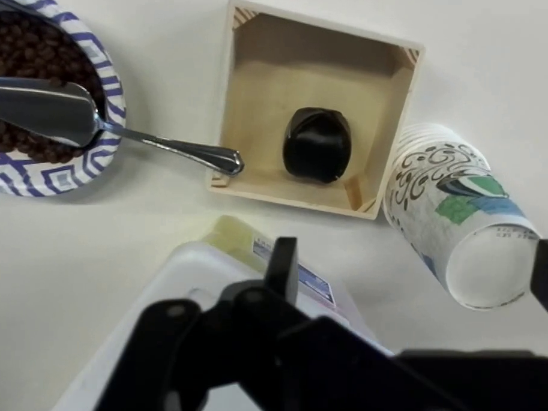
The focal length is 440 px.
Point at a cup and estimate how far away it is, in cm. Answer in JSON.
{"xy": [460, 220], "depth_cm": 24.6}
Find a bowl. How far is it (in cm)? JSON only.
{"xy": [6, 172], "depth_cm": 34.1}
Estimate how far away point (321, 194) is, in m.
0.35
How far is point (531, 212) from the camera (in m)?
0.43
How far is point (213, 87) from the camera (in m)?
0.35
